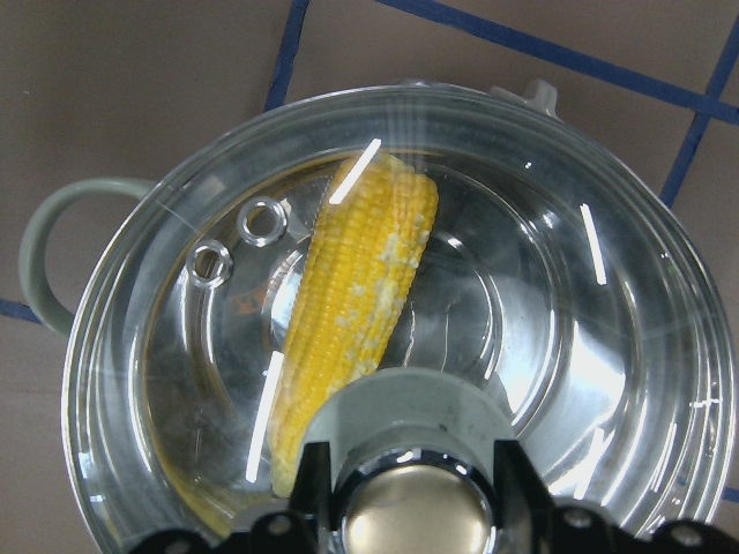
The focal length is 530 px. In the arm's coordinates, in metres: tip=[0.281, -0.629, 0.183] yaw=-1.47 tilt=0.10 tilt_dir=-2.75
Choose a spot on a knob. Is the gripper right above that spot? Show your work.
Knob: at (410, 522)
Where the gripper would land: (412, 473)
Offset right in the image ≈ -0.002 m
Offset up in the image ≈ 0.000 m
Image right, in the arm's axes = (cos(yaw), sin(yaw)) = (cos(-1.47), sin(-1.47)) = (0.101, -0.995)
Image up, in the arm's axes = (-sin(yaw), cos(yaw)) = (0.995, 0.101)
Move = offset right · image right + offset up · image up = -0.002 · (0.101, -0.995) + 0.000 · (0.995, 0.101) = (0.000, 0.002) m
New position = tip + move = (0.281, -0.629) + (0.000, 0.002) = (0.281, -0.627) m
Distance to move = √(0.000² + 0.002²) = 0.002 m
Lined up (within 0.02 m)? 0.002 < 0.02, so yes
